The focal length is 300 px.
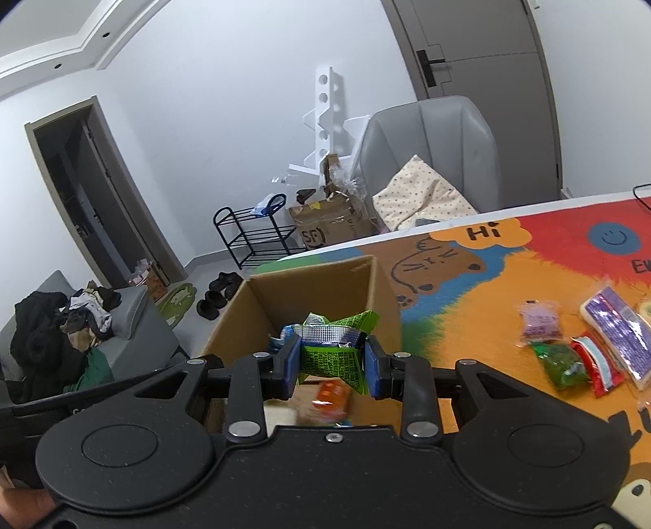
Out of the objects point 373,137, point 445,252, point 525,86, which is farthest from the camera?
point 525,86

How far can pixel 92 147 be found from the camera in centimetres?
192.7

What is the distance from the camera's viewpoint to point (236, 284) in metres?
2.135

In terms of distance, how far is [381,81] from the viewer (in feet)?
5.155

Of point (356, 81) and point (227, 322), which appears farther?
point (356, 81)

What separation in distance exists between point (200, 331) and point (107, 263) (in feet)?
6.349

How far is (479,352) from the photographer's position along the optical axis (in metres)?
0.275

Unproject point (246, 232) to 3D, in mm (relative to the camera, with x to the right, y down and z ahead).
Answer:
(-733, -304, 2486)

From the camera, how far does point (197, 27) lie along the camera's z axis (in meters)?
1.497

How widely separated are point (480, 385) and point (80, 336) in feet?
6.210

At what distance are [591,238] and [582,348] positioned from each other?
22.8cm

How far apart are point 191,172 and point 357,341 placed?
2559 millimetres

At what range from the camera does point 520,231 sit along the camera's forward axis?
408 mm

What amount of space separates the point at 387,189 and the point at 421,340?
0.759 metres

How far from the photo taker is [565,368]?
0.184m

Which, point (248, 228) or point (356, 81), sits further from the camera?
point (248, 228)

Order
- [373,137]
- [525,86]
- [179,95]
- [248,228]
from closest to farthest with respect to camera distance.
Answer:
[373,137] → [525,86] → [179,95] → [248,228]

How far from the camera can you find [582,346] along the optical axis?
0.664 feet

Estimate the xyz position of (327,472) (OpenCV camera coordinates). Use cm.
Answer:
(-0.1, 3.6, 4.6)

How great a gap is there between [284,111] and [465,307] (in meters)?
1.885

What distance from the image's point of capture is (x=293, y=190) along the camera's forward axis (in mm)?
1818

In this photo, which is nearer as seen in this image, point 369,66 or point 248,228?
point 369,66

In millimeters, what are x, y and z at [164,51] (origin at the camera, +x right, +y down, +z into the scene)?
(-1303, -1673, 1626)
